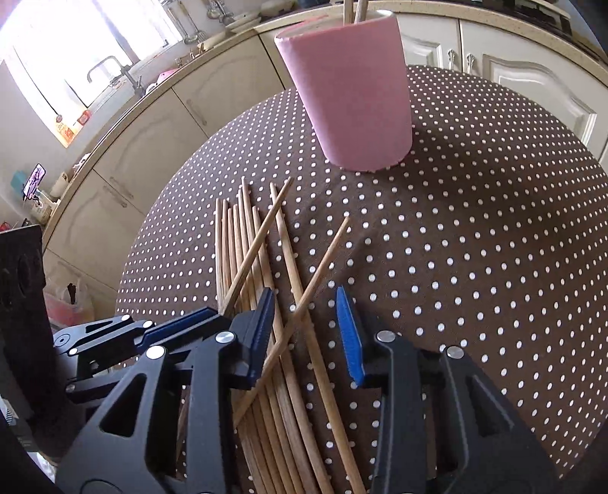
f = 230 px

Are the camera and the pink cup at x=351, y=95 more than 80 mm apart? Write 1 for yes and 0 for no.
1
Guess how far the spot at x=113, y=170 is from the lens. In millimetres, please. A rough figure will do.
626 mm.
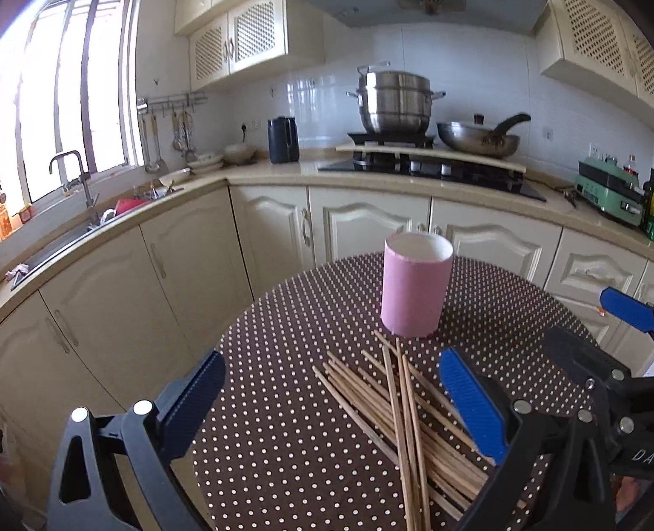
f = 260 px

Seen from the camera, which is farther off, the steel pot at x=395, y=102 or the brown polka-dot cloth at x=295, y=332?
The steel pot.
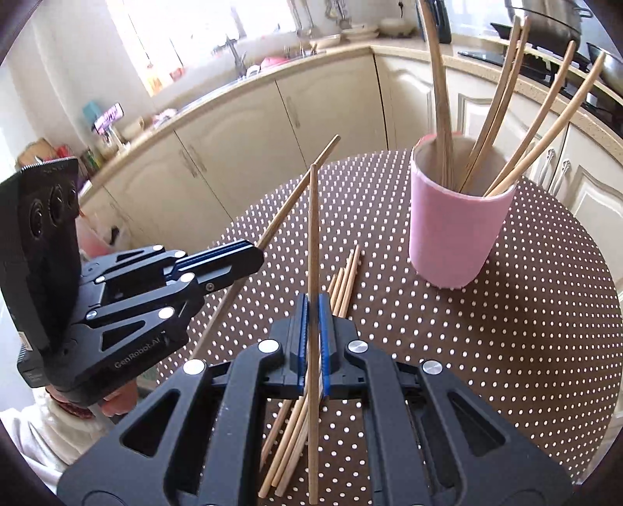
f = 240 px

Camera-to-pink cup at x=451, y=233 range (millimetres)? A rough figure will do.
139 mm.
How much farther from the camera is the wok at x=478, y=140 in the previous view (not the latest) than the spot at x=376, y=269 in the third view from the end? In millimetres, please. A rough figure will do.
499 mm.
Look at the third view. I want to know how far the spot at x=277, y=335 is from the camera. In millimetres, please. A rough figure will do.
88 mm.
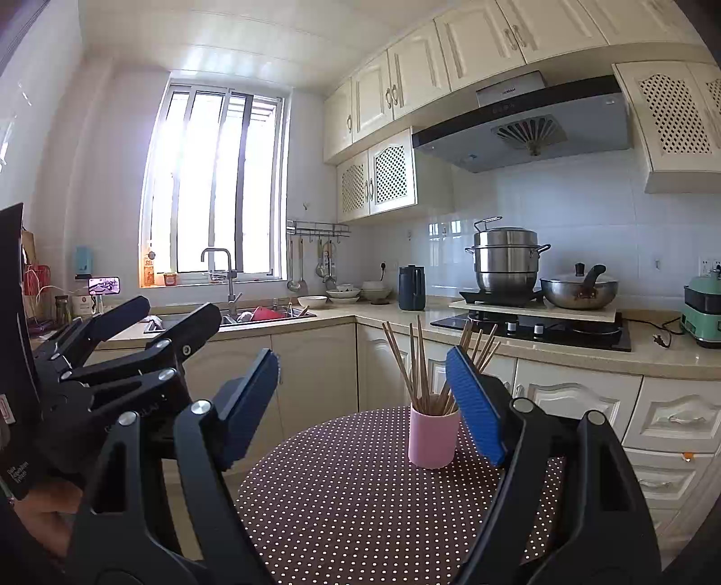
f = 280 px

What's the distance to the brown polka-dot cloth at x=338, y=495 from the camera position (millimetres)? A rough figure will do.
303 mm.
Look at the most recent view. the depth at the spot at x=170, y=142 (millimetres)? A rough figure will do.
1277 mm.
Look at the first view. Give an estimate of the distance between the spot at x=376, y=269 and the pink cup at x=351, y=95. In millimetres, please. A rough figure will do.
103 mm.
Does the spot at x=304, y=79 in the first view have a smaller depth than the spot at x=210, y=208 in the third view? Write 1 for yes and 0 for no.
1
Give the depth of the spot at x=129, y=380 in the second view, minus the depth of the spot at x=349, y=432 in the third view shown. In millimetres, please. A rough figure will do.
546 mm.
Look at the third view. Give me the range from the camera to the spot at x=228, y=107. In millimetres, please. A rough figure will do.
743 mm.
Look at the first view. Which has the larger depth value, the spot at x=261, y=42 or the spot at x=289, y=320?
The spot at x=261, y=42.
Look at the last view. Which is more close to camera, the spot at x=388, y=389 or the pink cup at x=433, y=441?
The pink cup at x=433, y=441.
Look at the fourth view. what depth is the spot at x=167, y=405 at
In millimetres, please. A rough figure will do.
80 mm.
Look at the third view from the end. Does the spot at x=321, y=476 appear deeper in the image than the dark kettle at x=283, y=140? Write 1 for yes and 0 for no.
0
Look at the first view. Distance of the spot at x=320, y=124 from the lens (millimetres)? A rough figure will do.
156 mm.
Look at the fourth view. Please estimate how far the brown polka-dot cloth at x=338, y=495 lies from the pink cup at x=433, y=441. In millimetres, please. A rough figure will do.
159 mm.
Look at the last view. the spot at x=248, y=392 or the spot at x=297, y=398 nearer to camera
The spot at x=248, y=392.
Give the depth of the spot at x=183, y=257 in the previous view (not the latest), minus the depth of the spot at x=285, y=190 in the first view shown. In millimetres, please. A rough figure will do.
-54 mm.
